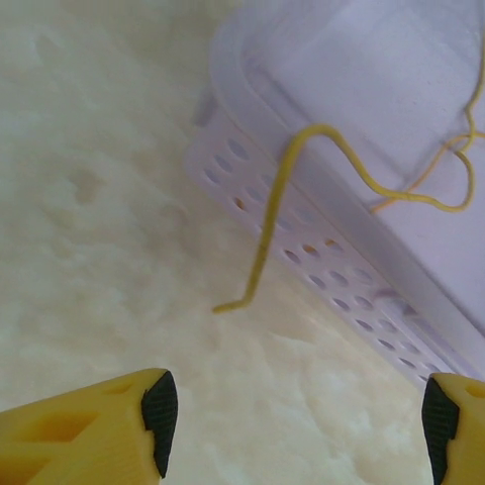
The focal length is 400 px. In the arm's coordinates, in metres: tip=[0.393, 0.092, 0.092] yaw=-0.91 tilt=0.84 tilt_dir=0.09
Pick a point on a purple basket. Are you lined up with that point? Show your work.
Purple basket: pixel (384, 91)
Going straight down, the gripper lands at: (198, 368)
Error right in the picture ≈ 0.097 m
Error up in the picture ≈ 0.153 m
Picture right, in the arm's axes = (cos(yaw), sin(yaw)) = (cos(-0.91), sin(-0.91)) = (0.614, -0.790)
Picture up, in the arm's axes = (-sin(yaw), cos(yaw)) = (0.790, 0.614)
Move = error right * picture right + error up * picture up = 0.097 * (0.614, -0.790) + 0.153 * (0.790, 0.614) = (0.180, 0.017) m
Goal = tip + move = (0.393, 0.092) + (0.180, 0.017) = (0.573, 0.109) m
Distance to move = sqrt(0.180^2 + 0.017^2) = 0.181 m
Lined up (within 0.02 m)? 0.181 >= 0.02, so no
